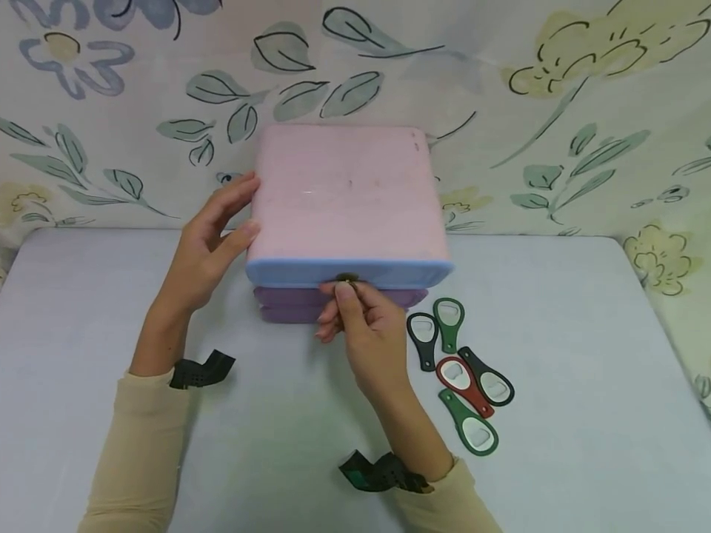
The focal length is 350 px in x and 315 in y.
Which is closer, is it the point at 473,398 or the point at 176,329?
the point at 176,329

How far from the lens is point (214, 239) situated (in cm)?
33.7

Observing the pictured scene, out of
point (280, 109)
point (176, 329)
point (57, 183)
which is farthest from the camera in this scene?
point (57, 183)

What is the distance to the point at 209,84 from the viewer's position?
310 mm

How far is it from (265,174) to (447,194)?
255 millimetres

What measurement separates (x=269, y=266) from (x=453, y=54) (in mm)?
272

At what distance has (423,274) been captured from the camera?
1.154 feet

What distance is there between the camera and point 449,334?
52.9 cm

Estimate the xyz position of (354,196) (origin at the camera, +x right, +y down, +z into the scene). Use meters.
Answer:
(-0.002, -0.078, 0.349)

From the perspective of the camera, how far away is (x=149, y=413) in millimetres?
318

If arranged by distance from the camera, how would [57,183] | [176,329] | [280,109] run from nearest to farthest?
[176,329], [280,109], [57,183]

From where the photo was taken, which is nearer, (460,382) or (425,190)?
(425,190)

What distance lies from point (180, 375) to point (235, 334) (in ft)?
0.48

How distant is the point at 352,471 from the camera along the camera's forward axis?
1.121ft

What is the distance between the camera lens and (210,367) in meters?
0.35

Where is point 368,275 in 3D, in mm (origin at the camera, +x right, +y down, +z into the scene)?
(12, 10, 345)

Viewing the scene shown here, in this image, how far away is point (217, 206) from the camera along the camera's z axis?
0.33 meters

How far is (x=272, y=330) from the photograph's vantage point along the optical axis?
496mm

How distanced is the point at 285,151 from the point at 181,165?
0.459ft

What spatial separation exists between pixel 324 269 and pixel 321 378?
0.22 meters

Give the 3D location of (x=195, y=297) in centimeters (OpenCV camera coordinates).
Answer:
(-15.2, 3.2, 31.3)

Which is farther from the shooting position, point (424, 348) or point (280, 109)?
point (424, 348)

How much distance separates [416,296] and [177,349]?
0.27 metres
